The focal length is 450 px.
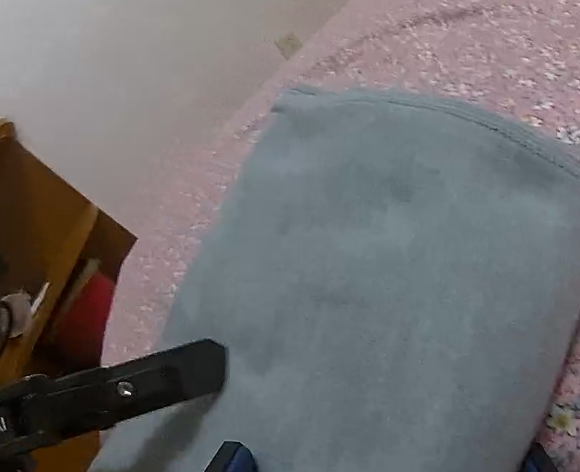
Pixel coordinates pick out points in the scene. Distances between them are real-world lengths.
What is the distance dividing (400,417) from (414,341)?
0.02m

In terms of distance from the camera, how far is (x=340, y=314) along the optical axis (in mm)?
111

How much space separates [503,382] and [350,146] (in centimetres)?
8.1

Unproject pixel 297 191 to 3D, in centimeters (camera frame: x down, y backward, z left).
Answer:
(-1.4, -14.3, -0.2)

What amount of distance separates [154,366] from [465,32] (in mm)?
224

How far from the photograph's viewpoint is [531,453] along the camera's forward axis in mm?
78

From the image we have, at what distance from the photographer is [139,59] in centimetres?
120.7

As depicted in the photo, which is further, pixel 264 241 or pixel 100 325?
pixel 100 325

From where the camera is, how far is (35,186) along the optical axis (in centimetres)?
102.0

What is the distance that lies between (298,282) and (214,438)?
52 mm

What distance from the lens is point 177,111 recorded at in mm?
1295

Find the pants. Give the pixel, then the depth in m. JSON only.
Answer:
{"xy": [404, 309], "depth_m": 0.100}

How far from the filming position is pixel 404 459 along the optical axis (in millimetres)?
82

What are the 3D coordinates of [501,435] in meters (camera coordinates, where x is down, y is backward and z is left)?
(0.041, -0.079, -0.044)

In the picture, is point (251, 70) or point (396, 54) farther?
point (251, 70)

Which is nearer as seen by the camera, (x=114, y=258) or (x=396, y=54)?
(x=396, y=54)

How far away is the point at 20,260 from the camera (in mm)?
966

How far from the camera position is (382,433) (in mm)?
88
